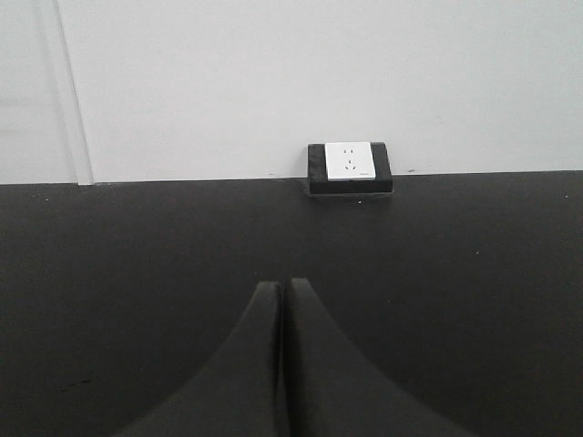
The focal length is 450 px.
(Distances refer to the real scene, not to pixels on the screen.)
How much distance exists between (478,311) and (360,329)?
0.432ft

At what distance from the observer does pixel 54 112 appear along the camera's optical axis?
2.735ft

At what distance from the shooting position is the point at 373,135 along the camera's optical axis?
2.790 ft

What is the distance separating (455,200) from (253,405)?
75.5 cm

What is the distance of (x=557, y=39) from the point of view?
78.1 centimetres

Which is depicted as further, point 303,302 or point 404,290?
point 404,290

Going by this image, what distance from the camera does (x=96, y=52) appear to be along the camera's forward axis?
31.10 inches

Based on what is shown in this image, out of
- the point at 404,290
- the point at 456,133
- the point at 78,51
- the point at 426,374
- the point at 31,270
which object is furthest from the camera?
the point at 456,133

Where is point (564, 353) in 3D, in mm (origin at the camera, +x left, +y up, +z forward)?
(-265, -145, 421)

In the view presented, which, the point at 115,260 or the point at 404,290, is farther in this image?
the point at 115,260

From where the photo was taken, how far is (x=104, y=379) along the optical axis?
408 millimetres

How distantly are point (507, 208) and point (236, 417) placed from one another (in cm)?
75.7

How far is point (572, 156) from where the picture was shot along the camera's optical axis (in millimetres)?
868

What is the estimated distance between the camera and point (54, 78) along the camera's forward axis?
31.81 inches

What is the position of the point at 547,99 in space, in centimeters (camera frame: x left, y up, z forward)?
(-48.6, 18.0, 82.4)

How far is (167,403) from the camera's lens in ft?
0.211

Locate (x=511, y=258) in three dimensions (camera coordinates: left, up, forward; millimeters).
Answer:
(-299, -78, 585)

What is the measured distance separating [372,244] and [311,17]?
40.5 cm

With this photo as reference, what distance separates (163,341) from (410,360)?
24.0 centimetres

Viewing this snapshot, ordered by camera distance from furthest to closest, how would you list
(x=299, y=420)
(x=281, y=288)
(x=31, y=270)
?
(x=31, y=270) > (x=281, y=288) > (x=299, y=420)

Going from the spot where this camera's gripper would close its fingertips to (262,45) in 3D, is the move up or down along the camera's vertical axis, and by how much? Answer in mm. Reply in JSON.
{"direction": "up", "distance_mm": 297}

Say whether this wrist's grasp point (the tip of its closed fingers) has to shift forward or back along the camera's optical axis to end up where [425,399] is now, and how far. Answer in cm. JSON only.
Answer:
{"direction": "forward", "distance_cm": 25.7}

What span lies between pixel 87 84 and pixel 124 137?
11.2 centimetres

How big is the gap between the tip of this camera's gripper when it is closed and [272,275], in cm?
44.5

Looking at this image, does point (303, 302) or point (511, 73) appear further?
point (511, 73)

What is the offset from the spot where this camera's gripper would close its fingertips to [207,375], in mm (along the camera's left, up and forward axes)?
(12, 1, -46)

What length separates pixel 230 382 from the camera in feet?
0.234
